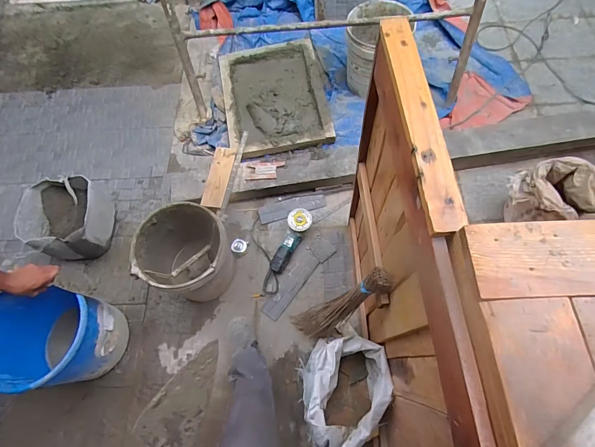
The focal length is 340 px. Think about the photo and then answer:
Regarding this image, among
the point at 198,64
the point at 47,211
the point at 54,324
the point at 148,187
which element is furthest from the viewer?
the point at 198,64

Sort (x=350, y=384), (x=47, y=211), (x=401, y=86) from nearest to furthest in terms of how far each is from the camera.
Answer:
1. (x=401, y=86)
2. (x=350, y=384)
3. (x=47, y=211)

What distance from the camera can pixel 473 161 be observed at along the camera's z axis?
1501 mm

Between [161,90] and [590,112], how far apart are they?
1.949 metres

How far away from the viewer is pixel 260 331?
1313 mm

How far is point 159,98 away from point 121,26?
0.586m

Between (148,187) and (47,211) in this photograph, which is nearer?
(47,211)

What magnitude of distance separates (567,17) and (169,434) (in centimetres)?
248.3

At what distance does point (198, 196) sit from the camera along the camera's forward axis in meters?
1.402

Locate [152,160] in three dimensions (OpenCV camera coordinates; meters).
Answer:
(-0.681, -0.294, 1.594)

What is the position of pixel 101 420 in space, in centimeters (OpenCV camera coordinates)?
(-70.7, 71.1, 122.1)

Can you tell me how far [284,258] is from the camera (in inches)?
53.32

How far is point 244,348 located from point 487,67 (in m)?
1.731

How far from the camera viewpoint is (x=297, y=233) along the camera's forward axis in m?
1.374

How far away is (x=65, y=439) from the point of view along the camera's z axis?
46.97 inches

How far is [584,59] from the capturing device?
166.3 cm

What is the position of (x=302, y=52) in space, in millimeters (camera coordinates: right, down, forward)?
(26, -876, 1730)

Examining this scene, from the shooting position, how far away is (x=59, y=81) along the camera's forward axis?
5.864 ft

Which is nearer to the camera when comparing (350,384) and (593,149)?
(350,384)

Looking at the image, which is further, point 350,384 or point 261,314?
point 261,314

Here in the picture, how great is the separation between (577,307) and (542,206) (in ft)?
3.177

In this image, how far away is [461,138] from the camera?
145.3cm

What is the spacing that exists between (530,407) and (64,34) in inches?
99.06
